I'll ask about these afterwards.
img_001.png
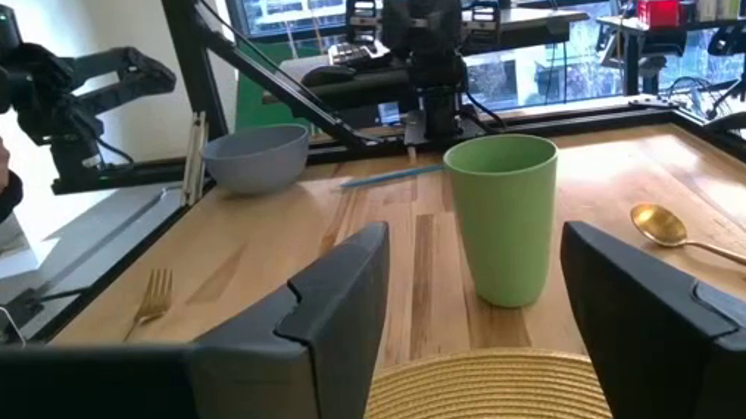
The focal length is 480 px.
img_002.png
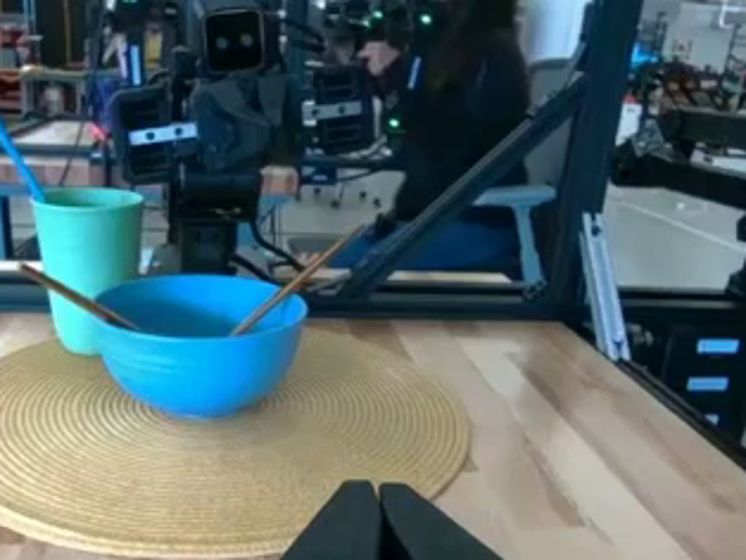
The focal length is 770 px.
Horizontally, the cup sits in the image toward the left.
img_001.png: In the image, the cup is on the right.
